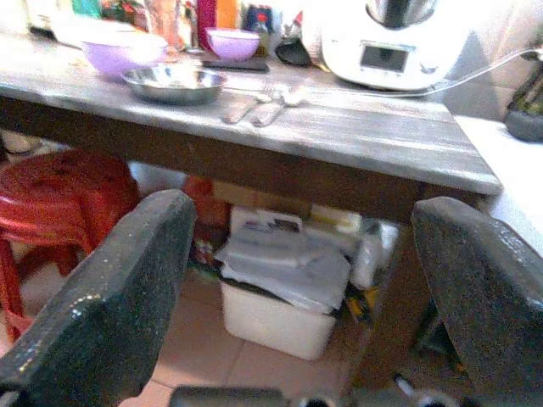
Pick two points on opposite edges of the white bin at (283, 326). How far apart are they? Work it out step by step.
Physical span: about 29.8 cm
Opposite edges: (222, 307), (327, 340)
Apparent span = sqrt((327 - 222)^2 + (340 - 307)^2) = 110 px
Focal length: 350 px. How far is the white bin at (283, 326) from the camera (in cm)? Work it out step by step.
Depth = focal length * physical span / apparent span = 350 * 29.8 / 110 = 94.8 cm
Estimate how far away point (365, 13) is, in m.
0.758
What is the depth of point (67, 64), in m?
0.673
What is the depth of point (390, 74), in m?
0.708
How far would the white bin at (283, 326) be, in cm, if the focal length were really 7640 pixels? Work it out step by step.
Depth = focal length * physical span / apparent span = 7640 * 29.8 / 110 = 2069.7 cm
